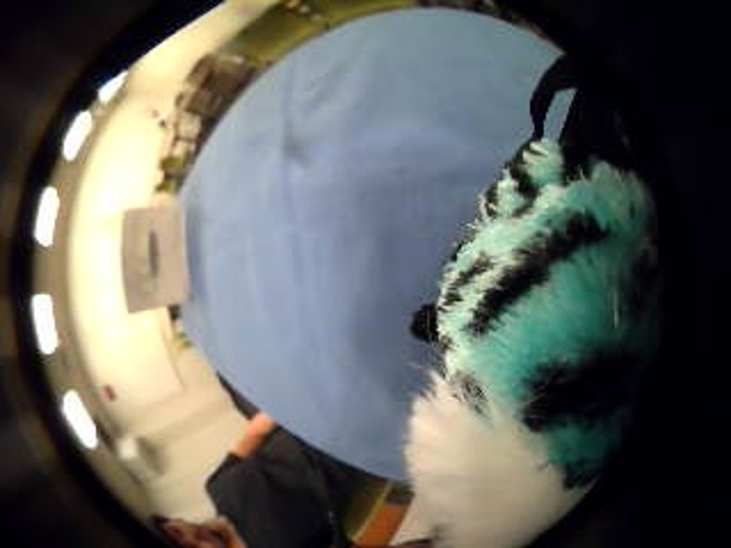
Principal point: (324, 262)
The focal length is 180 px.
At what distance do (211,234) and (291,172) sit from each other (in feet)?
0.552

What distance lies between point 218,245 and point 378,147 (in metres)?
0.205

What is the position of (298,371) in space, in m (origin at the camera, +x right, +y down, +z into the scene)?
(-0.022, 0.088, 0.127)

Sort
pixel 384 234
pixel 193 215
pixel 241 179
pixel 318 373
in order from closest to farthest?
pixel 384 234
pixel 318 373
pixel 241 179
pixel 193 215

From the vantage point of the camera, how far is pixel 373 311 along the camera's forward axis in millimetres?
86

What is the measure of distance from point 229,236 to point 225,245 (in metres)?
0.018

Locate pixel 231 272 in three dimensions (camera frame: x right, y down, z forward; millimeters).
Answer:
(-102, 11, 179)

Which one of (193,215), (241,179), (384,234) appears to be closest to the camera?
(384,234)

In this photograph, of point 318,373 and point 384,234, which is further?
point 318,373

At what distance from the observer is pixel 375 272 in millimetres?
83

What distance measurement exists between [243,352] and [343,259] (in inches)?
7.19

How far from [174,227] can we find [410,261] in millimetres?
455

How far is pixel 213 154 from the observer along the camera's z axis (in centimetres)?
21.4

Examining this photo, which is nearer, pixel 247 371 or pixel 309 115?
pixel 309 115

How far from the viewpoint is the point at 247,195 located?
14.9cm

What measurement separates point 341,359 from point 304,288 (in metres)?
0.050

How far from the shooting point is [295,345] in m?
0.125

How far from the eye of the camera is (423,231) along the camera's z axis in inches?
2.67

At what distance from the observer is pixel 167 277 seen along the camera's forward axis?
11.74 inches

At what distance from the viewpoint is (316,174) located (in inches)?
3.93

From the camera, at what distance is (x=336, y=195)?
0.093m

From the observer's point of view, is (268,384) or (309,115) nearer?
(309,115)

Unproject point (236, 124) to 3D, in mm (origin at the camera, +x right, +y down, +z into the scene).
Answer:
(-110, -172, 167)
